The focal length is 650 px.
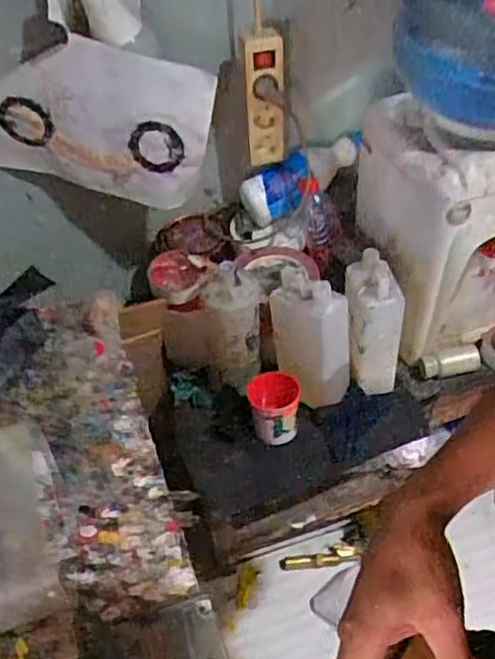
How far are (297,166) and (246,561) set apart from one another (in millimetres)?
676

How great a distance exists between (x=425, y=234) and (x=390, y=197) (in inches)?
3.08

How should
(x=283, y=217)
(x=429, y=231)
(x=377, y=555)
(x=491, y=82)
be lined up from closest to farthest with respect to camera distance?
(x=377, y=555) < (x=491, y=82) < (x=429, y=231) < (x=283, y=217)

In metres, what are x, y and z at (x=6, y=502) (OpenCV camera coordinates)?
(-0.208, 0.151, 0.560)

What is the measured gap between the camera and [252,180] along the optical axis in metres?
1.04

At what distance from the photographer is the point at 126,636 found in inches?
18.84

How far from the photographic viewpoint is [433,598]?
36.9 centimetres

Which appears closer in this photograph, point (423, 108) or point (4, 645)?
point (4, 645)

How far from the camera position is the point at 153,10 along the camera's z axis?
3.145ft

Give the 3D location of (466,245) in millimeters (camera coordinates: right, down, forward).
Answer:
(284, -106, 852)

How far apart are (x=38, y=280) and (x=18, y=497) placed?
11.66 inches

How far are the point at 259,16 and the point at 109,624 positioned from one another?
0.86 meters

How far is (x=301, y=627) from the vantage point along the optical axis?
1.06 m

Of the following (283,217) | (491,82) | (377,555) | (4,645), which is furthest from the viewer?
(283,217)

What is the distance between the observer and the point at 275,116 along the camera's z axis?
0.96m

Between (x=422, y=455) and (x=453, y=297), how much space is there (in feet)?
0.90

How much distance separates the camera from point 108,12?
82.9 cm

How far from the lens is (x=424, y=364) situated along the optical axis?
0.99 m

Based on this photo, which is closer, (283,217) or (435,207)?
(435,207)

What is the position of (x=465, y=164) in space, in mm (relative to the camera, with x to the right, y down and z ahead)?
(265, -197, 807)

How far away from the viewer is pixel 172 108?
0.84 metres

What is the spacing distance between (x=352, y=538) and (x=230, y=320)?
52.0cm
